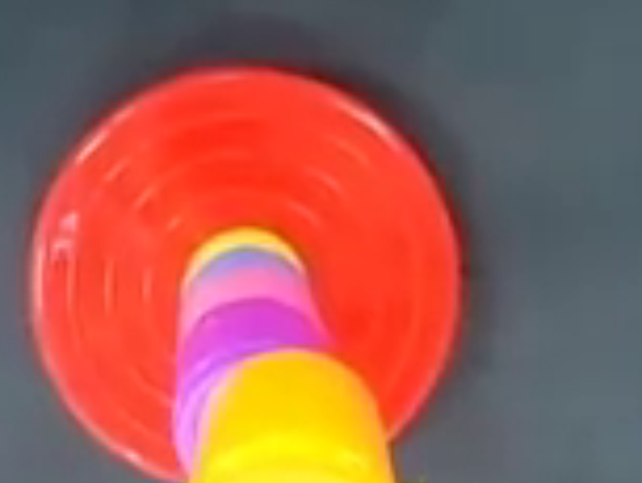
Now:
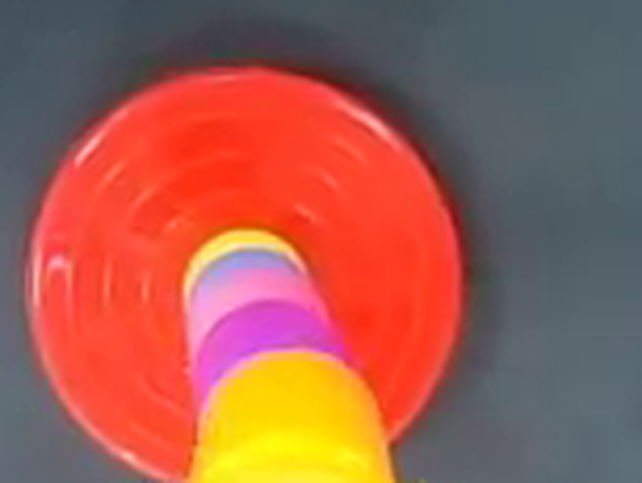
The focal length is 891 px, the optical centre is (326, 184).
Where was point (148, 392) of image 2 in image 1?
[150, 391]
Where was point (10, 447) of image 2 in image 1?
[12, 445]
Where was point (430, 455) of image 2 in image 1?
[429, 454]
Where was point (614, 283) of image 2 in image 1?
[614, 281]
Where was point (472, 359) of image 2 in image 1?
[471, 356]
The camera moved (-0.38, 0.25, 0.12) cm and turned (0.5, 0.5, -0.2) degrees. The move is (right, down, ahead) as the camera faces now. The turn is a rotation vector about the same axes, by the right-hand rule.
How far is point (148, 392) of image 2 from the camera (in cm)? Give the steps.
Match in image 1: (150, 391)
Lens distortion: too large to triangulate
Depth by eye ≈ 33.2 cm
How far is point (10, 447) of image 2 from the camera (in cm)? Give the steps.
Match in image 1: (12, 445)
Lens distortion: too large to triangulate
Depth by eye ≈ 34.9 cm
